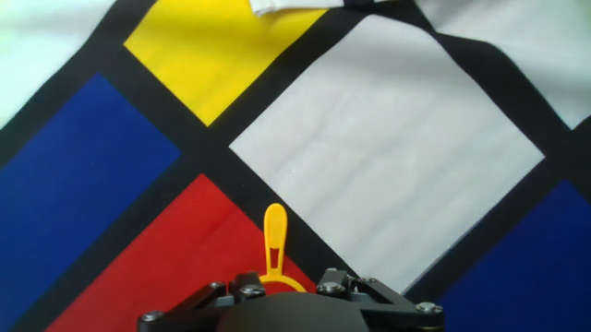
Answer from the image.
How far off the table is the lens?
About 30.1 centimeters
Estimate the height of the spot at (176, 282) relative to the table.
About 0.0 centimeters
